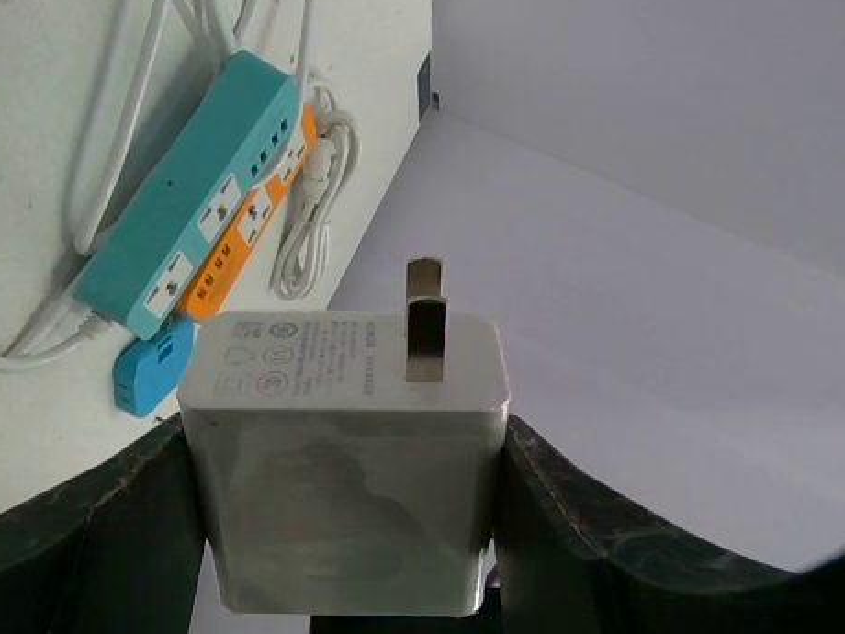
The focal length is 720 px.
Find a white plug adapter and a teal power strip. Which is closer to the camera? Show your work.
White plug adapter: at (344, 430), depth ~ 11.6 cm
Teal power strip: at (184, 203), depth ~ 36.0 cm
Compare the depths: 11.6 < 36.0
Closer: white plug adapter
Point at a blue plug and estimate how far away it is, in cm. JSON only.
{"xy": [147, 368], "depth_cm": 45.8}
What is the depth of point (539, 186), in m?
0.927
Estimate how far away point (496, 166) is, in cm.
93.7
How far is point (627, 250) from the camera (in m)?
0.900
